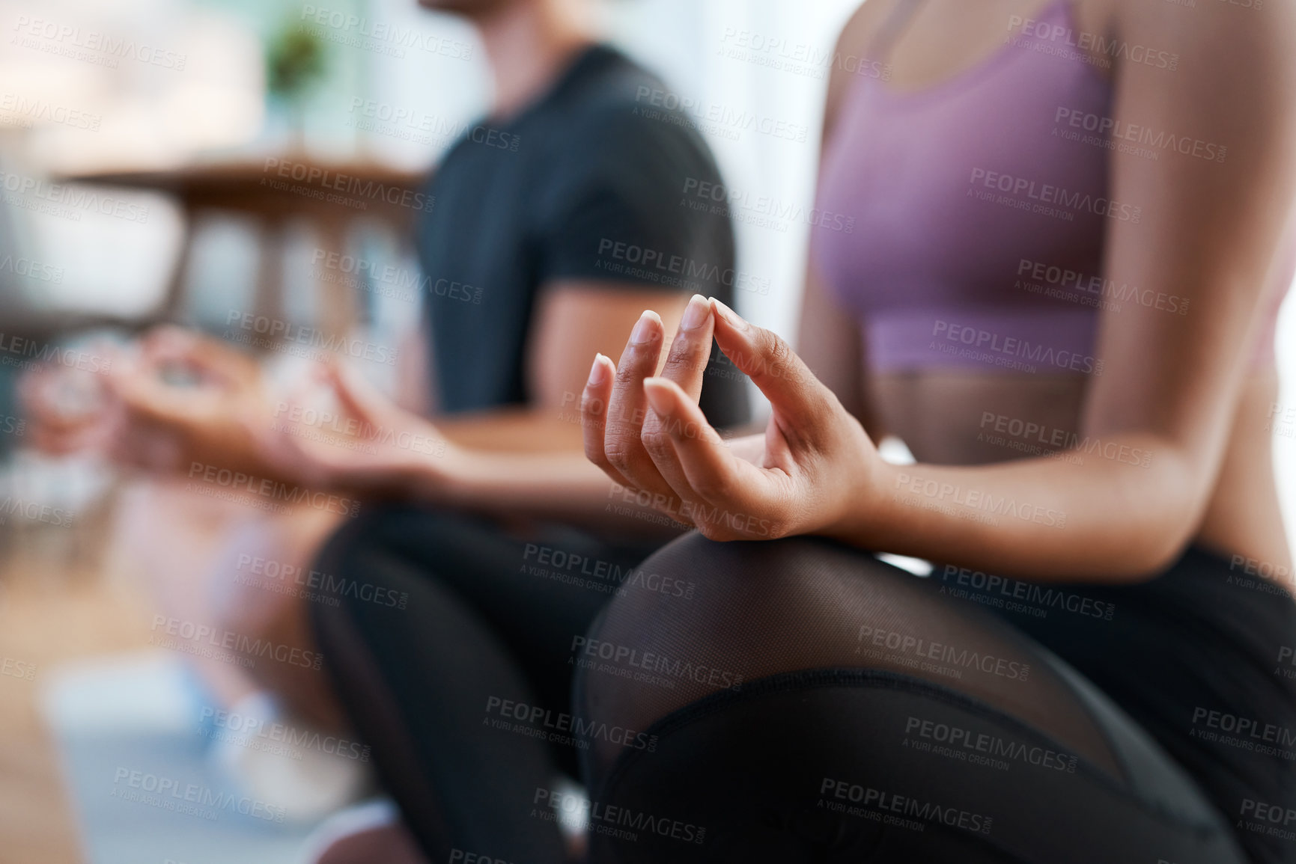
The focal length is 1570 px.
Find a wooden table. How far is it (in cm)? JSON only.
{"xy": [275, 212], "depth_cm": 344.6}
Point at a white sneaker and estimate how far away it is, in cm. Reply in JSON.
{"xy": [284, 761], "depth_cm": 197.1}
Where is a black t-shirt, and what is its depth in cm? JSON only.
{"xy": [568, 224], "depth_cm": 171.9}
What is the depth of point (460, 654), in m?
1.447
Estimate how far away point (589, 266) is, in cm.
169.6
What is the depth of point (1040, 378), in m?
1.297
